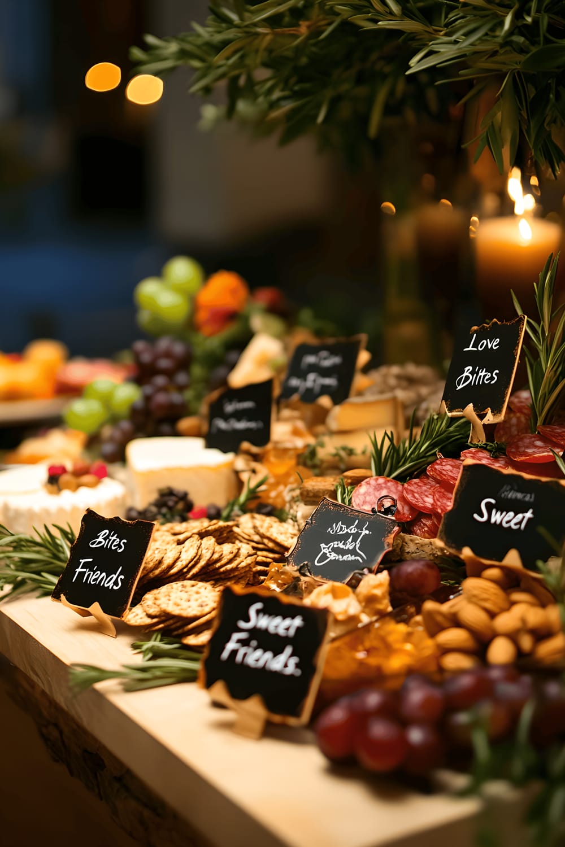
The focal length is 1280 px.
breadth of the rosemary sprig @ (148, 670) ... 0.022 metres
nearest pick (the cured meat slice @ (380, 490), the wedge of cheese @ (179, 470)) ... The cured meat slice
the rosemary sprig @ (148, 670) depth value ... 0.617 metres
est. length of the red grape @ (336, 731) ... 0.026 metres
